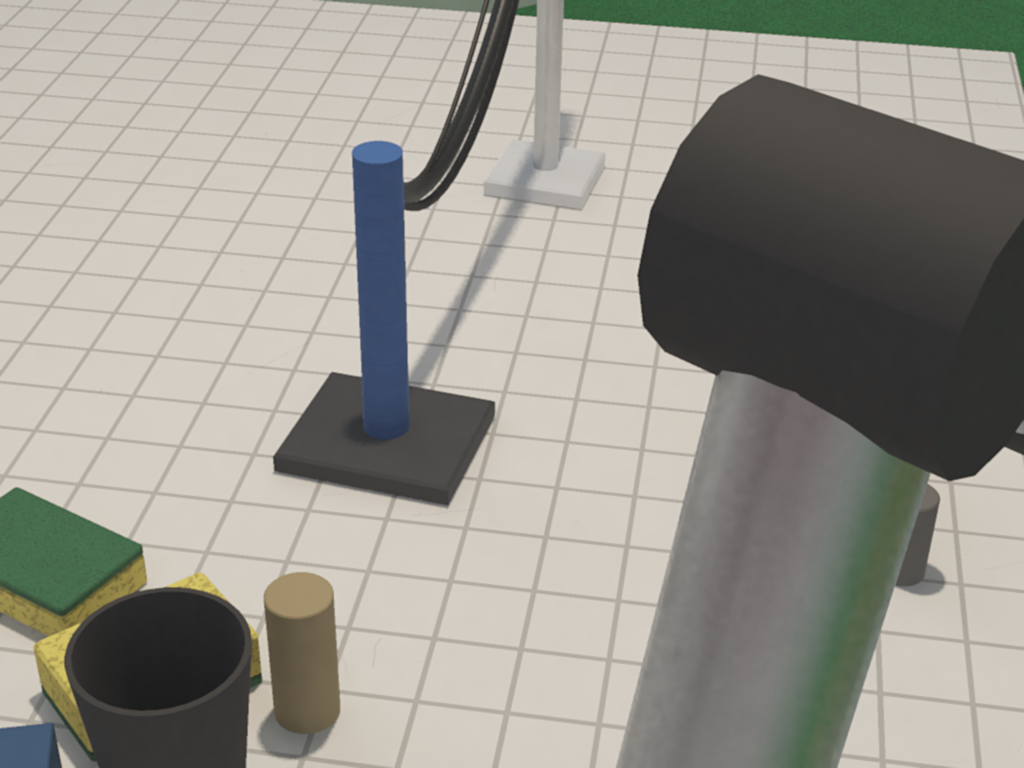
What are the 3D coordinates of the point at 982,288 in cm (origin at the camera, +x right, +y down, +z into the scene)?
(10.9, -2.2, 38.4)

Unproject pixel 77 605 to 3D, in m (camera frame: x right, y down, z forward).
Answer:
(-0.232, 0.118, 0.882)

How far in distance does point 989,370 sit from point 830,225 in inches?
2.13

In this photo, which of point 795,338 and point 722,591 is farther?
point 722,591

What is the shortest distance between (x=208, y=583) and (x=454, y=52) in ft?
2.62

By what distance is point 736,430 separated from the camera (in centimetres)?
44.0

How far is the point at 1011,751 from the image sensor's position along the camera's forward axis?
2.745ft

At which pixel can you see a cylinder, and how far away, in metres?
(302,652), 0.806 metres

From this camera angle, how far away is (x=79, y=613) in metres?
0.89

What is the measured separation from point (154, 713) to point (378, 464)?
0.33 meters

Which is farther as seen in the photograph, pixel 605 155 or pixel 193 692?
pixel 605 155

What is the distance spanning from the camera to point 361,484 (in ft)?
3.29

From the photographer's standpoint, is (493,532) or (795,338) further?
(493,532)

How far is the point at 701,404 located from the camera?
108.5 cm

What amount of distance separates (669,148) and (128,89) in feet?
1.59

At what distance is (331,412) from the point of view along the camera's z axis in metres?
1.04

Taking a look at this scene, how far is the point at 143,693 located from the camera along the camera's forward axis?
778mm

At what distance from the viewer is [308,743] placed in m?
0.83
